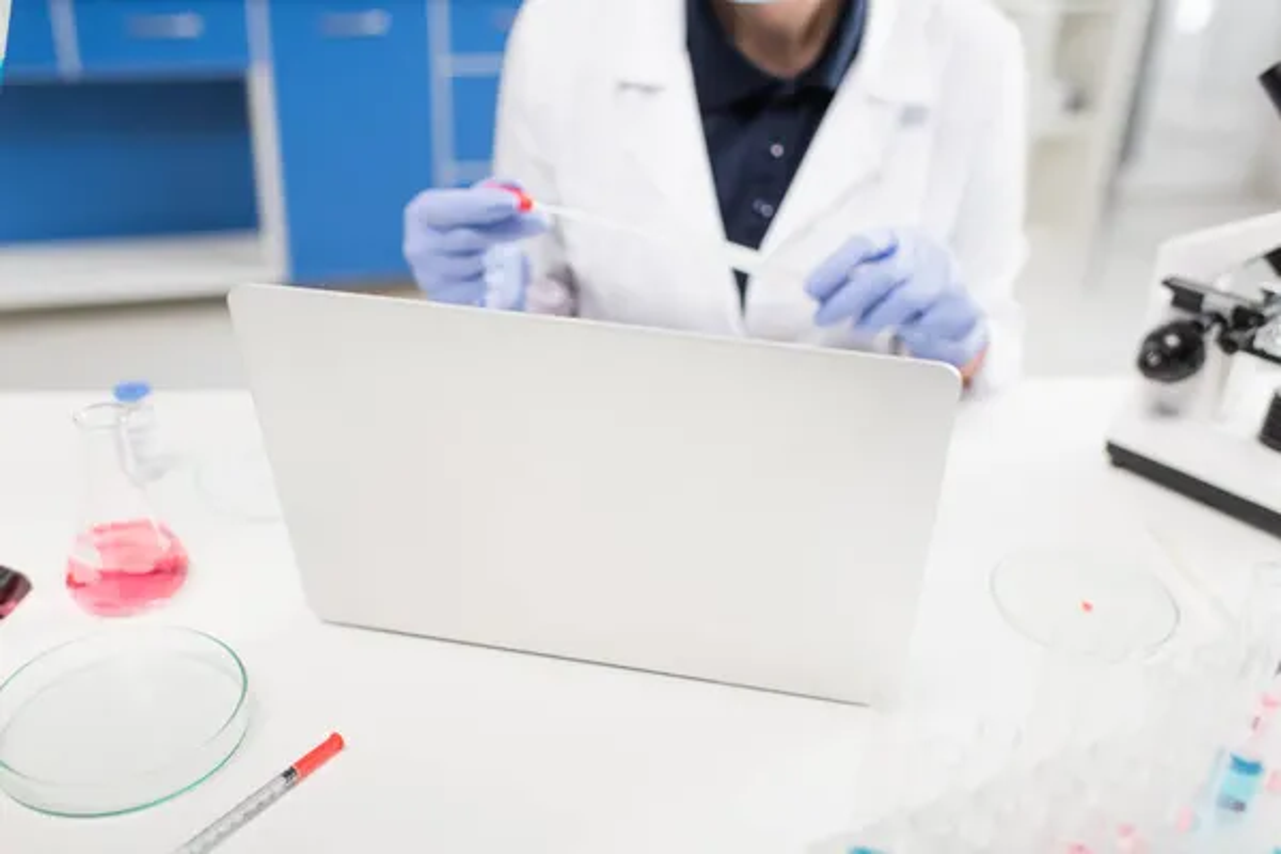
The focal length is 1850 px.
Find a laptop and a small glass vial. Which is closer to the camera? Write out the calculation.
Laptop: at (603, 485), depth ≈ 83.4 cm
Small glass vial: at (139, 432), depth ≈ 107.5 cm
Compare the depths: 83.4 < 107.5
Answer: laptop
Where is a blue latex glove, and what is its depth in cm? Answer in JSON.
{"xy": [902, 295], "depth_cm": 99.2}
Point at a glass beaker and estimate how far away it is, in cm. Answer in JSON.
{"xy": [118, 528], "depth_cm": 94.7}
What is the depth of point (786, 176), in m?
1.23
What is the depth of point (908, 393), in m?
0.78
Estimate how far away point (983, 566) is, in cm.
98.2
